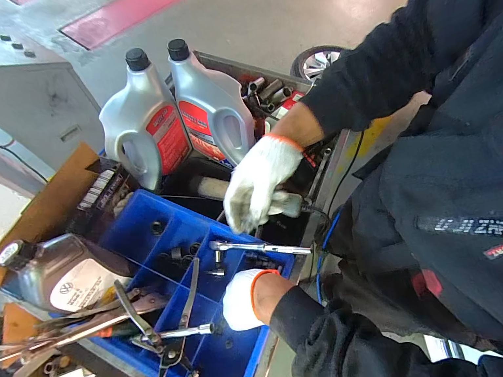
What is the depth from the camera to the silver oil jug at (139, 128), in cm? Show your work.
Opposite edges: (126, 53), (189, 153)
Actual size parallel to the image plane ≈ 27.7 cm
Size in the image = √((189 - 126)² + (153 - 53)²) = 118 px
Focal length ≈ 250 px
Distance = focal length · actual size / size in the image = 250 · 27.7 / 118 = 58.7 cm
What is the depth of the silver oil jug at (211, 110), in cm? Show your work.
Opposite edges: (182, 39), (229, 163)
Actual size parallel to the image plane ≈ 32.9 cm
Size in the image = √((229 - 182)² + (163 - 39)²) = 133 px
Distance = focal length · actual size / size in the image = 250 · 32.9 / 133 = 61.8 cm
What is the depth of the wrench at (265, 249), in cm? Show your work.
Opposite edges: (212, 250), (311, 250)
Actual size parallel to the image plane ≈ 19.0 cm
Size in the image = 311 - 212 = 99 px
Distance = focal length · actual size / size in the image = 250 · 19.0 / 99 = 48.0 cm
